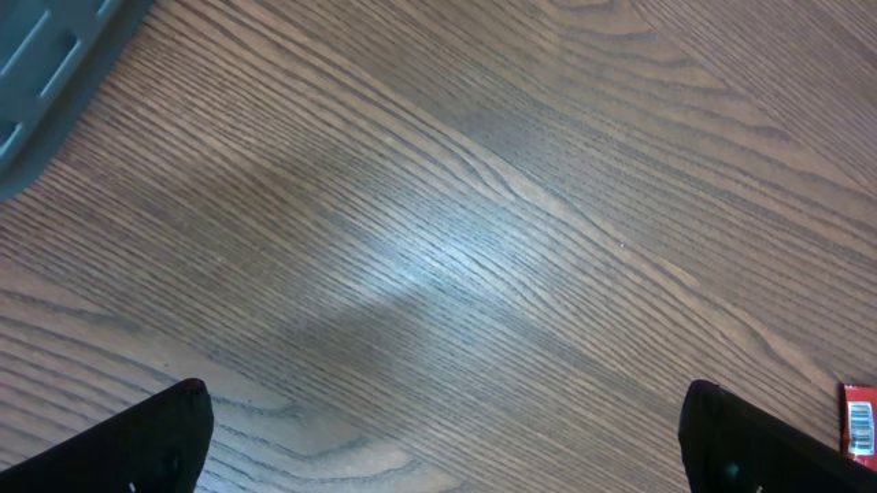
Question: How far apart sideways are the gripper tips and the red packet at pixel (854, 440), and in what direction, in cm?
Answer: Right: 27.4 cm

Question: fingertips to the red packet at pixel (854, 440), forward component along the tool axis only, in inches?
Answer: About 5.4 in

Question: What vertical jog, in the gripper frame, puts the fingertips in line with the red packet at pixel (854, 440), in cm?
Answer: Down: 17.1 cm

